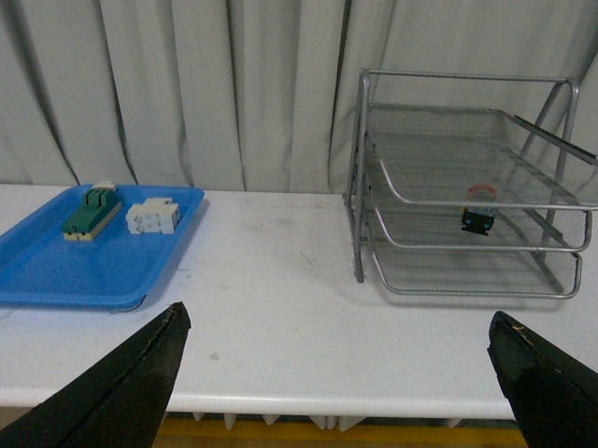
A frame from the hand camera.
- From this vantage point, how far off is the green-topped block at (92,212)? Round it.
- 62 centimetres
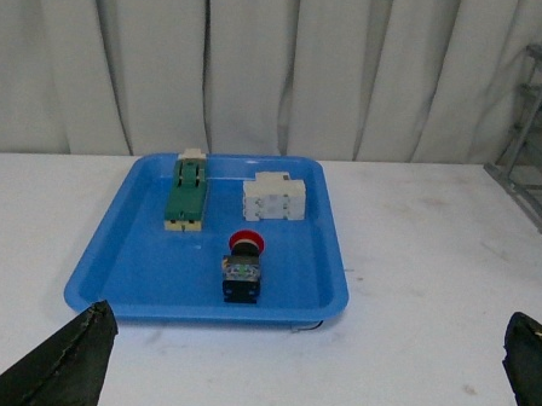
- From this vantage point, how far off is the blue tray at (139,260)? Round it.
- 53 centimetres
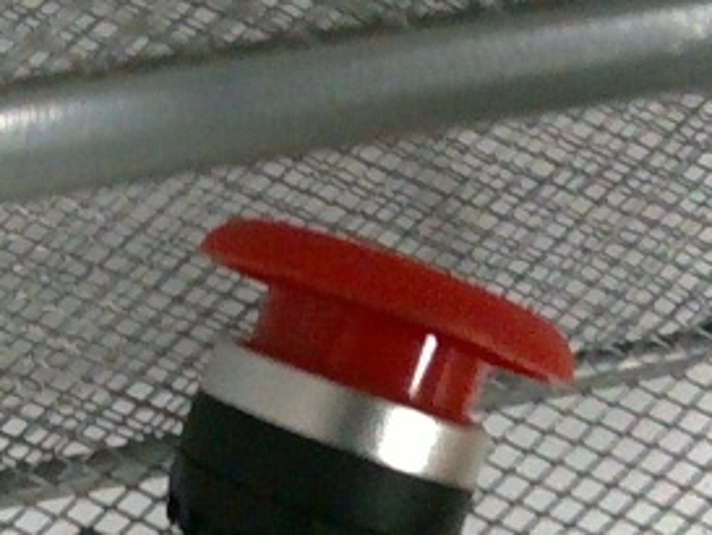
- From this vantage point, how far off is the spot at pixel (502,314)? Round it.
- 9 centimetres
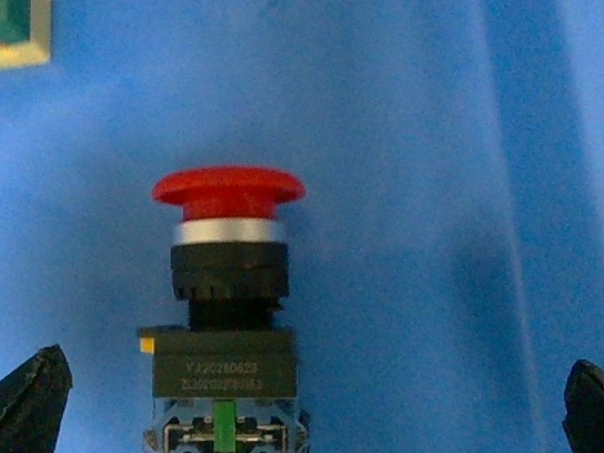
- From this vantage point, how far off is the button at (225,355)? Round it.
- 13 centimetres
